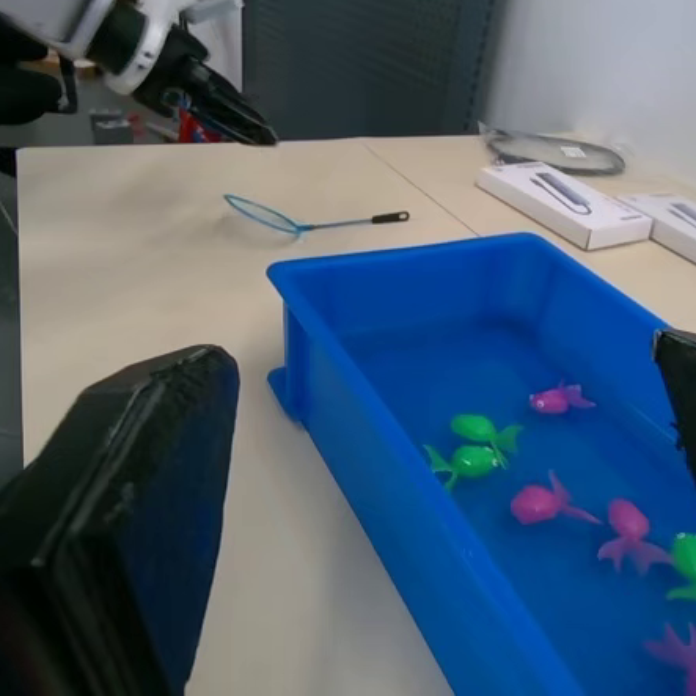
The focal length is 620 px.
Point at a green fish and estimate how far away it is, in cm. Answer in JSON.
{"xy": [470, 428], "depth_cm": 32.7}
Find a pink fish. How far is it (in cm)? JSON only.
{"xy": [533, 506], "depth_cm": 28.8}
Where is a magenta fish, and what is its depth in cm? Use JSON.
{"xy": [561, 398], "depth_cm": 35.9}
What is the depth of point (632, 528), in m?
0.28
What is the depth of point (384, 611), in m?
0.26
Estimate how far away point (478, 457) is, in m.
0.31
